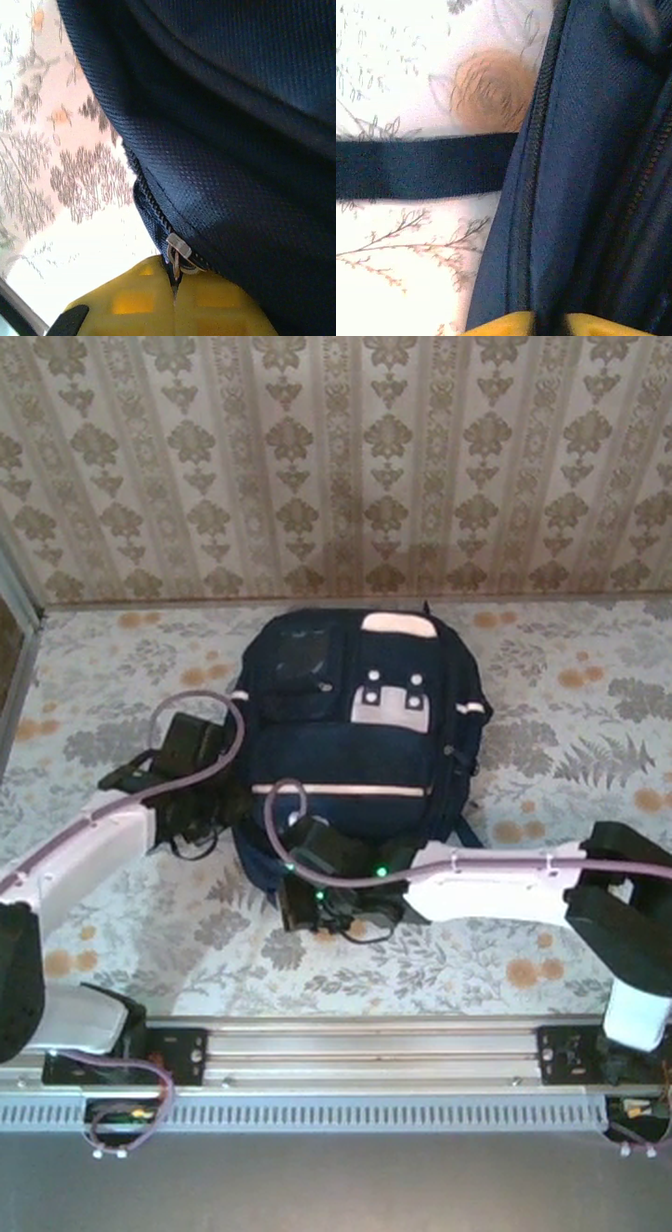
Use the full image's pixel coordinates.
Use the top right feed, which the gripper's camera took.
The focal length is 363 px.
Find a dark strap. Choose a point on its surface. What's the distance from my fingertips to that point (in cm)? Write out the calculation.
Where the fingertips would meet: at (559, 329), depth ≈ 9.4 cm
Dark strap: at (372, 167), depth ≈ 13.9 cm
Forward = object depth - fingertip depth = 13.9 - 9.4 = 4.5 cm
Right of the fingertips ≈ -7.1 cm
Down from the fingertips ≈ -4.6 cm
Total distance = √(forward² + right² + down²) = √(4.5² + (-7.1)² + (-4.6)²) = 9.6 cm
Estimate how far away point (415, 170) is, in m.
0.144
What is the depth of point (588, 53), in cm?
10.9
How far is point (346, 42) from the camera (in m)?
0.132
